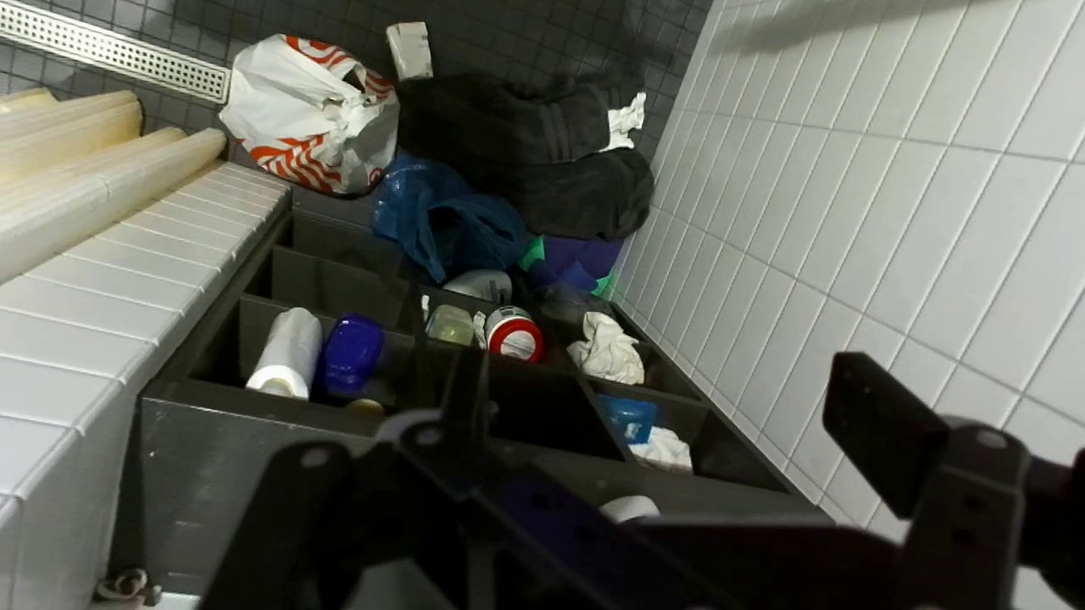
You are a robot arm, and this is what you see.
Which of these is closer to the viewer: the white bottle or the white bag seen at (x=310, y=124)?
The white bottle
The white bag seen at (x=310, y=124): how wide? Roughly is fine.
0.3 m
